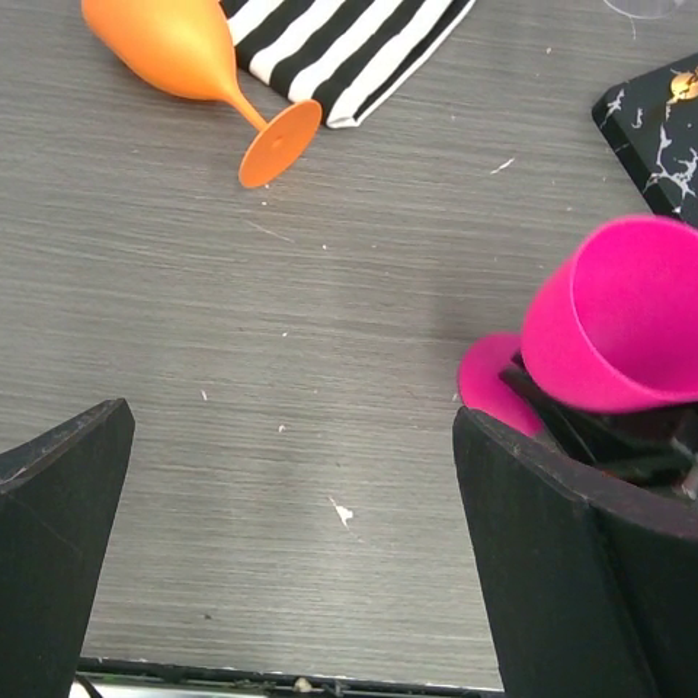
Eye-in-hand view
Is the striped cloth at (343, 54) beyond where the jaws end up after a 490mm advance along their pointing direction?
=> No
Is the striped cloth further left than the gripper is?
=> No
i need the depth for the pink cup
=> 293mm
